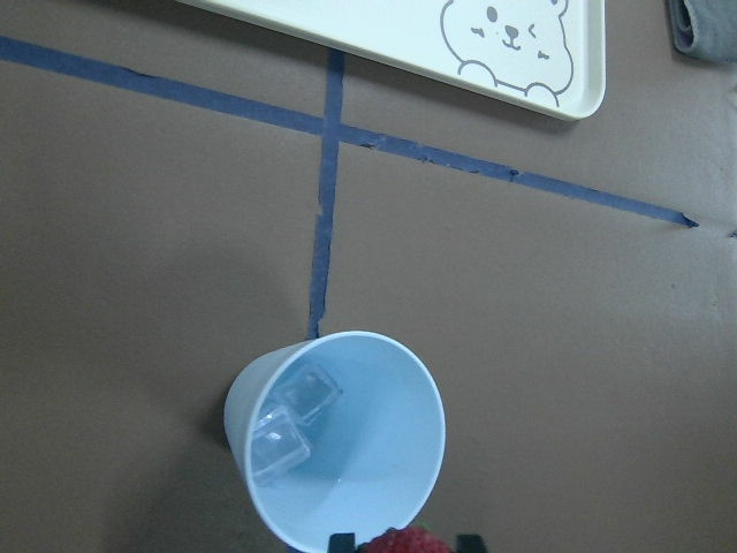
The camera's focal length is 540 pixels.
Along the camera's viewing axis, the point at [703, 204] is 44cm out.
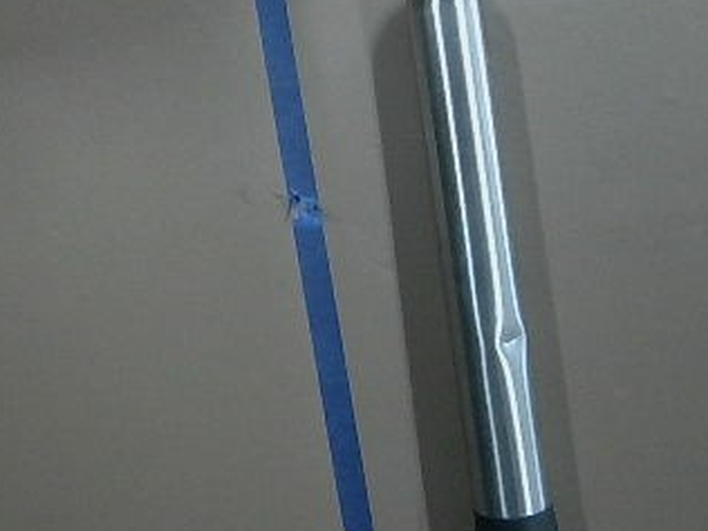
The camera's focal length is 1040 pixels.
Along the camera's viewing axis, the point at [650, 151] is 35cm out.
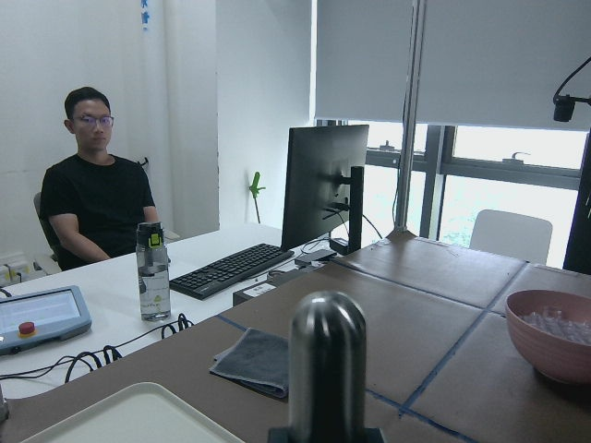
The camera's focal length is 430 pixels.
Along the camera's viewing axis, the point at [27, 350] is 88cm out.
